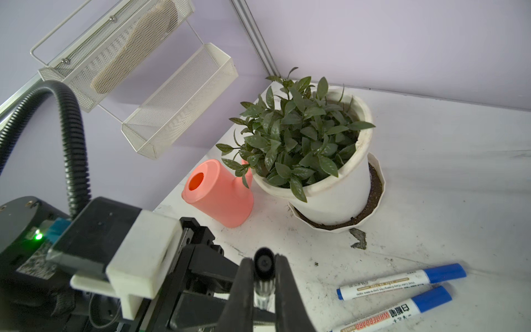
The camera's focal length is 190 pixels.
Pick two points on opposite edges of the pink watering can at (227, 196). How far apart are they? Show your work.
Physical span ~ 14.5 cm
Edges: (191, 174), (250, 211)
Apparent span = sqrt((250 - 191)**2 + (211 - 174)**2) = 70 px
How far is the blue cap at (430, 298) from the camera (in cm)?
19.0
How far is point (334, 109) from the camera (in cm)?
20.7
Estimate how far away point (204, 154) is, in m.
0.71
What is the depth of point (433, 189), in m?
0.26
